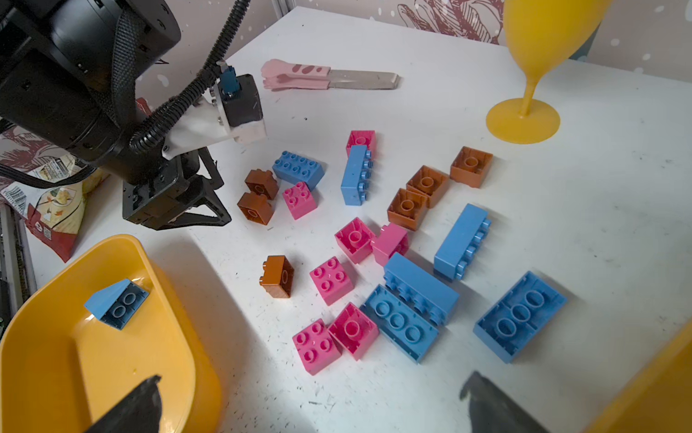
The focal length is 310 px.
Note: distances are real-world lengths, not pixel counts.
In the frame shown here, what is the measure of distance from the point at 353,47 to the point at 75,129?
0.485m

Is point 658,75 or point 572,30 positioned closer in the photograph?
point 572,30

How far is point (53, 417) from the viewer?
0.270 m

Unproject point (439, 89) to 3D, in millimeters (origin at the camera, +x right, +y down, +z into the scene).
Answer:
(130, -168, 455)

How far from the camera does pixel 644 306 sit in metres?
0.264

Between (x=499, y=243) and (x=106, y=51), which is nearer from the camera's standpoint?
(x=106, y=51)

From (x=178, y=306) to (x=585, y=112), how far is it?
19.32 inches

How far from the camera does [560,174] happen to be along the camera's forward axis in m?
0.342

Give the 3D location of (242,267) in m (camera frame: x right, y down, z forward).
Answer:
(-0.123, 0.056, 0.354)

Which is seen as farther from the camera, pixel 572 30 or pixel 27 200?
pixel 27 200

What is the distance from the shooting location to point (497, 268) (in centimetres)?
30.1

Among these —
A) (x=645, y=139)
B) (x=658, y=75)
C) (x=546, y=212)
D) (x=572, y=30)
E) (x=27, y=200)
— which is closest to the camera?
(x=572, y=30)

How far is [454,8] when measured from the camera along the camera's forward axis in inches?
20.12

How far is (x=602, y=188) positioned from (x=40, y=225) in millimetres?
703

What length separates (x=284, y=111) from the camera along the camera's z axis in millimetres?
506

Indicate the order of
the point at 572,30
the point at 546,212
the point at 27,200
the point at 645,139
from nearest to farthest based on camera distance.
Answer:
the point at 572,30 → the point at 546,212 → the point at 645,139 → the point at 27,200

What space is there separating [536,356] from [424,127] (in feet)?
0.890

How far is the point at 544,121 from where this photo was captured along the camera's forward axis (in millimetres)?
381

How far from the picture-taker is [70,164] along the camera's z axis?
0.464 metres

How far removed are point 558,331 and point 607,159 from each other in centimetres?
18.6

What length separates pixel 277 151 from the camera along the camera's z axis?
457 millimetres

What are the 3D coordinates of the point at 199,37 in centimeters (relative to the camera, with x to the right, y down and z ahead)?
(-33.2, -37.8, 66.4)

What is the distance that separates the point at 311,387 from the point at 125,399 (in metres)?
0.221
